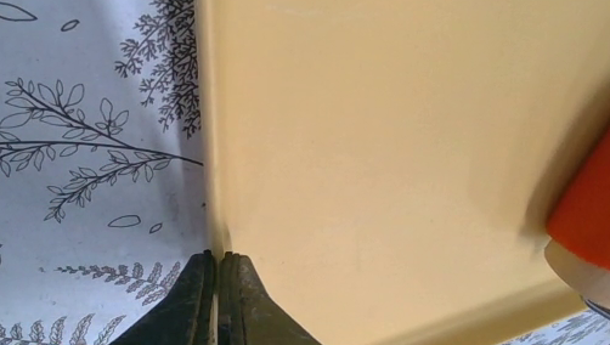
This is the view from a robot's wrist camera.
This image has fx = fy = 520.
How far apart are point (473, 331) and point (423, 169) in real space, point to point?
113 mm.
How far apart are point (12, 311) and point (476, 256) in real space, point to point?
173 mm.
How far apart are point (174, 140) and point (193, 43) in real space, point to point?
25 mm.
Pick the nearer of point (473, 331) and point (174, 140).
Point (174, 140).
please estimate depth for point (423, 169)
176 mm.
